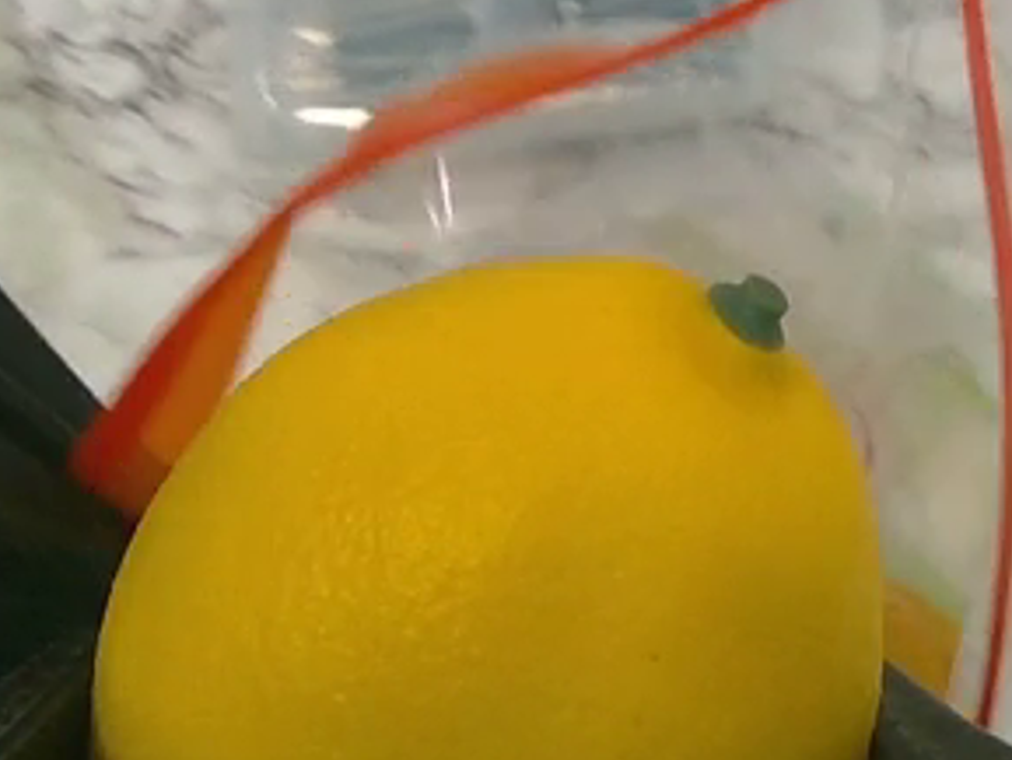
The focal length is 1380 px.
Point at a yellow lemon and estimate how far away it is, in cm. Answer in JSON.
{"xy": [488, 667], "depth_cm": 9.5}
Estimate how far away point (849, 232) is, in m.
0.338
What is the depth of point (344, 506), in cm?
9.9
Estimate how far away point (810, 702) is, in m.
0.102
